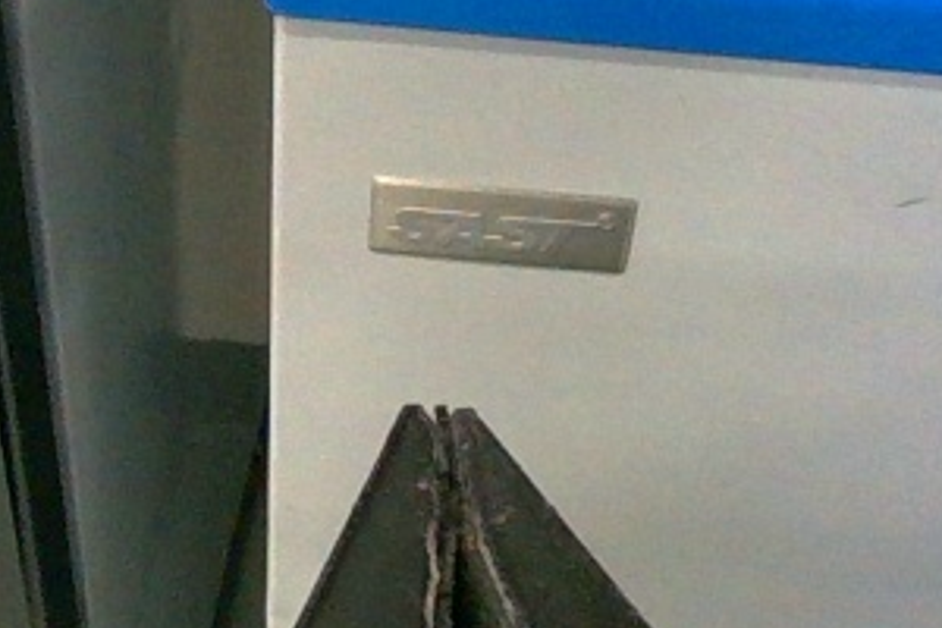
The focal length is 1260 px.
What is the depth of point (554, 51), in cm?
31.3
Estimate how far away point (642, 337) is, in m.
0.356
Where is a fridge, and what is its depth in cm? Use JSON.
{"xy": [795, 233], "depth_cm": 33.3}
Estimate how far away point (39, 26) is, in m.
0.404
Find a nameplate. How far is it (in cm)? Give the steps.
Position in the image: (497, 227)
Endpoints: (369, 215), (632, 238)
Size in pixels = sqrt((632 - 369)^2 + (238 - 215)^2) = 264 px
Real size ≈ 7.1 cm
Depth = focal length * real size / size in pixels = 1260 * 7.1 / 264 = 33.9 cm
